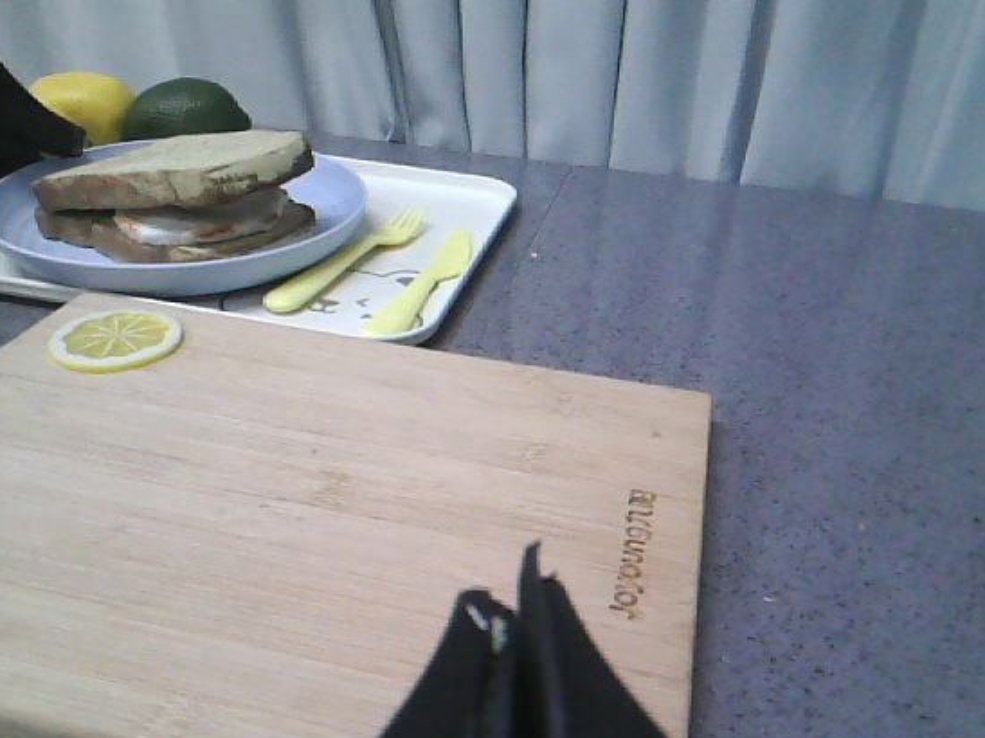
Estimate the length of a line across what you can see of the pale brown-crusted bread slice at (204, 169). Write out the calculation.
Physical size ≈ 16.5 cm
Edges: (32, 183), (312, 161)
Size in pixels = √((312 - 32)² + (183 - 161)²) = 281 px
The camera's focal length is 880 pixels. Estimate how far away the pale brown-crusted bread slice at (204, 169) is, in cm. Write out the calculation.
Distance from the camera = focal length · physical size / size in pixels = 880 · 16.5 / 281 = 51.7 cm
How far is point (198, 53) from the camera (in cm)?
78.6
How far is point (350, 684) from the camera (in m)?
0.268
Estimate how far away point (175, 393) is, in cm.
39.6
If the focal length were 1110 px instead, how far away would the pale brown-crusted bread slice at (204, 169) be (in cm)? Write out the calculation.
Distance from the camera = focal length · physical size / size in pixels = 1110 · 16.5 / 281 = 65.2 cm
